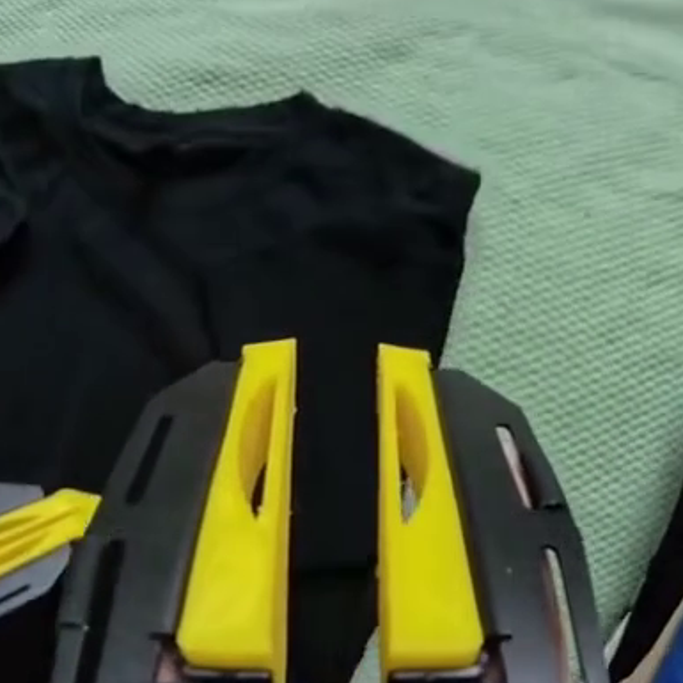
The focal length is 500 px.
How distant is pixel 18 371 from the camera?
29.4 cm

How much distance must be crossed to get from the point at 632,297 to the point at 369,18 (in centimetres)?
28.1

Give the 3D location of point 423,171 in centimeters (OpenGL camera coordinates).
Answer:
(5.2, 11.0, -30.7)

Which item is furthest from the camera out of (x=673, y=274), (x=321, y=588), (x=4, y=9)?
(x=4, y=9)

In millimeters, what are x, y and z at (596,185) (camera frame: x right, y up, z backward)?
(178, 111, -311)

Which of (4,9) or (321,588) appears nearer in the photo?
(321,588)

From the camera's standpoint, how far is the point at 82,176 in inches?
12.24

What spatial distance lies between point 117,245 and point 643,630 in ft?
1.308

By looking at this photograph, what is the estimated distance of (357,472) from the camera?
0.264 metres

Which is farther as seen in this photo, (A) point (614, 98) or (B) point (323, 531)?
(A) point (614, 98)

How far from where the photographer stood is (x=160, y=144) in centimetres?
31.0

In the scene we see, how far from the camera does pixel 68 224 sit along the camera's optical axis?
0.309 m

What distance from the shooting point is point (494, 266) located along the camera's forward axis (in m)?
0.299

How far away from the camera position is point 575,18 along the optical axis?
1.134 ft

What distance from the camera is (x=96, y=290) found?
30.2 centimetres

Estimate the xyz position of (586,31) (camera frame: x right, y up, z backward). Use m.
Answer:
(0.204, 0.264, -0.343)

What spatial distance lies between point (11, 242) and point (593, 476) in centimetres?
41.6

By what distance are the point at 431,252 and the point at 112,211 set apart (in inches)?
8.34

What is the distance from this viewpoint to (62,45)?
33.6 cm

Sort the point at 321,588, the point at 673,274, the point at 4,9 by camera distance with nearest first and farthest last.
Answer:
the point at 321,588 < the point at 673,274 < the point at 4,9

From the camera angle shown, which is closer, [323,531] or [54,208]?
[323,531]

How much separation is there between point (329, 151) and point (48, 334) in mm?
222

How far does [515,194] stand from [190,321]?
0.736ft
